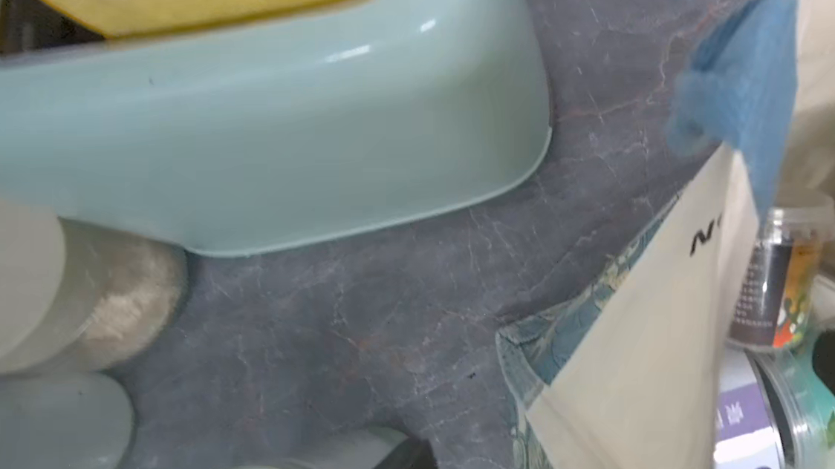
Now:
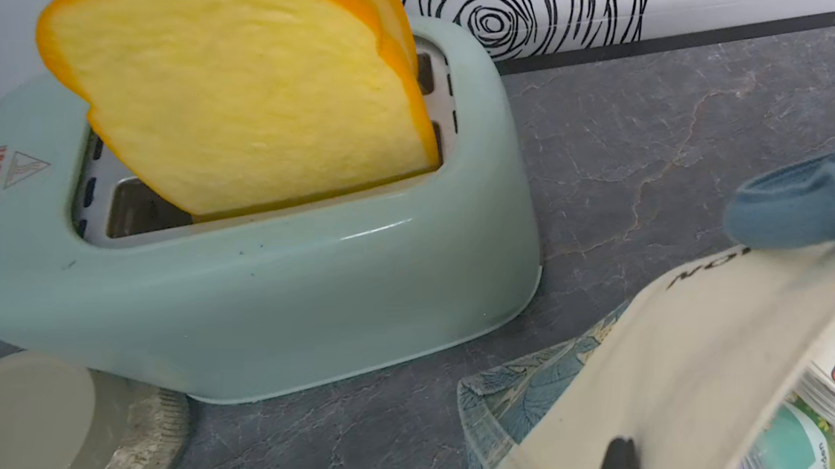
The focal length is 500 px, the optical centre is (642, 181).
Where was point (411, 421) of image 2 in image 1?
[415, 284]
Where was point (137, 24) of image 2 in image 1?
out of view
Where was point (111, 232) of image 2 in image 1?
[1, 49]
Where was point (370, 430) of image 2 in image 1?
[372, 289]
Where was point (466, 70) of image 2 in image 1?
out of view
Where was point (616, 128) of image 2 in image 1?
out of view
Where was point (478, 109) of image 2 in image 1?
out of view
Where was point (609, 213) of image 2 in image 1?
[632, 71]
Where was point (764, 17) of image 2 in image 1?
out of view
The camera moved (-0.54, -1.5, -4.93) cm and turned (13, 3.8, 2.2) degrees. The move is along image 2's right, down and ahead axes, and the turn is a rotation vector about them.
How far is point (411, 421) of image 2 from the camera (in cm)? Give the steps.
Same point in image 1: (415, 284)
Lens distortion: small, but non-square pixels can throw off triangulation
Depth by eye ≈ 32.0 cm
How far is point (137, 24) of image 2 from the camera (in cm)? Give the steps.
Same point in image 1: out of view, so can't triangulate
Depth by eye ≈ 15.8 cm
